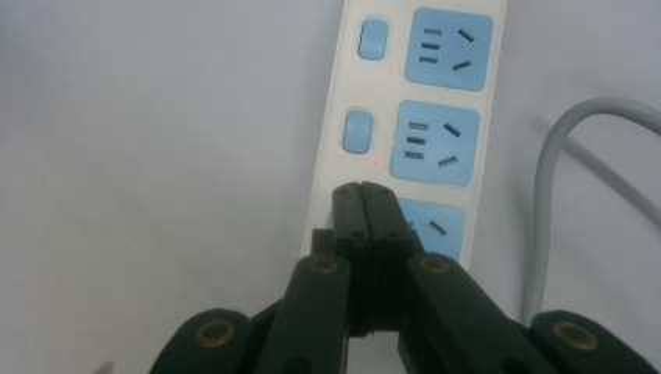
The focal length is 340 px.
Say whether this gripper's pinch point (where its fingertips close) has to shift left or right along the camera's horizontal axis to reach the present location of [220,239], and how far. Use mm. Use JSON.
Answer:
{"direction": "left", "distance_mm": 66}

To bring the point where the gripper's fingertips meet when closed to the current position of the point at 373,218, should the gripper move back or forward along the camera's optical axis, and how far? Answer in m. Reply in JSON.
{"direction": "back", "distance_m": 0.022}

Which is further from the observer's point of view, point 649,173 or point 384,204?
point 649,173

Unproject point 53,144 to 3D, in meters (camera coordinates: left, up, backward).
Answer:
(0.153, 0.024, -0.186)

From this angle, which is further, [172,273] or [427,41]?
[172,273]

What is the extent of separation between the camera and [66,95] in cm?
18.8

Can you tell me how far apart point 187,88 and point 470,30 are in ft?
0.471

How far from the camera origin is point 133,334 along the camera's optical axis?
0.177 meters

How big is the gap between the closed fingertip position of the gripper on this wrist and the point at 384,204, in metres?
0.014

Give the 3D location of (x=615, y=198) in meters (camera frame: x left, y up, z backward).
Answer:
(-0.141, -0.006, -0.166)

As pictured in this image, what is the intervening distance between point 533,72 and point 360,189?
12.1cm

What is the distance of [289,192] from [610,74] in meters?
0.173

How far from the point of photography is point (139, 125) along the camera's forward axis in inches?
7.24

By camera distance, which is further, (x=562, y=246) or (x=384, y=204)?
(x=562, y=246)

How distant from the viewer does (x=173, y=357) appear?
0.051 m

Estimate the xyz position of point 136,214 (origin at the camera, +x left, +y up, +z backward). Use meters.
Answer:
(0.104, -0.015, -0.181)

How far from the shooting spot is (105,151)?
0.184 meters

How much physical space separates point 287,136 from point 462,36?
0.309 ft

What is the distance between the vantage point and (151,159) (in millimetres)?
182

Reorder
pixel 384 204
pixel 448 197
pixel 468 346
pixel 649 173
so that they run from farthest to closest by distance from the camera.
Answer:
pixel 649 173 → pixel 448 197 → pixel 384 204 → pixel 468 346

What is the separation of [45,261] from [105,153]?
0.218ft

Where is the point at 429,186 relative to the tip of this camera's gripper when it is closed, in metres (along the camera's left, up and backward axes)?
(-0.033, 0.007, -0.031)

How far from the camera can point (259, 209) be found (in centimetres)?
17.7

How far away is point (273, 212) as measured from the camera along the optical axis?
0.176 metres

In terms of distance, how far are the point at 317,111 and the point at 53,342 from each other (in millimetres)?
186

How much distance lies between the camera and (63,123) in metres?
0.187

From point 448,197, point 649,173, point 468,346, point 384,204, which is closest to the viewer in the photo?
point 468,346
